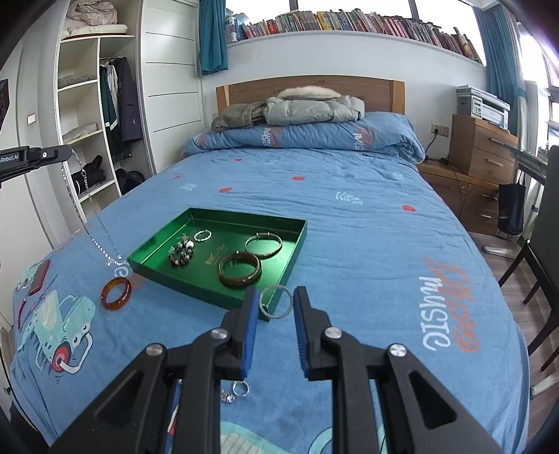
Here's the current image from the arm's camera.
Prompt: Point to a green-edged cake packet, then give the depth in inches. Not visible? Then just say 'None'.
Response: None

Prompt: Could you estimate how far the bedspread at column 349, row 245 is from the camera, in inches? No need to be exact. Not visible? Then just say 'None'.
Response: roughly 16 inches

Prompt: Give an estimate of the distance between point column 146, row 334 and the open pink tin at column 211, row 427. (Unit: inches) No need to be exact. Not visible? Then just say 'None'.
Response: None

Prompt: Tell me the distance between the camera and point column 313, row 403. (Unit: inches) No need to be exact.
Response: roughly 7 inches

Prompt: Say the depth of point column 209, row 315. (Unit: inches) No need to be exact.
Response: roughly 11 inches

